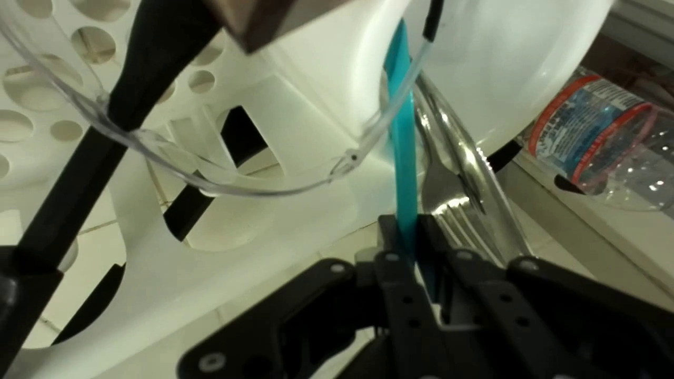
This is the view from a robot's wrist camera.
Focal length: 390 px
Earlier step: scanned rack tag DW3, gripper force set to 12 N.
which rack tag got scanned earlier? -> The scanned rack tag was DW3.
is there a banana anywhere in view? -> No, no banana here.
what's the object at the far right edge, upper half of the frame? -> It's a clear plastic bottle with a red and blue label.
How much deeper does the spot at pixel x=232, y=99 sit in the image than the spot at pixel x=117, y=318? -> 5.7 cm.
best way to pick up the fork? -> Grip the handle, avoid the tines.
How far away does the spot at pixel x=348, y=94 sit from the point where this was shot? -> 14.0 cm.
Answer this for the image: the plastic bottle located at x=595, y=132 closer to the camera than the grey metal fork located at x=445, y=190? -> No.
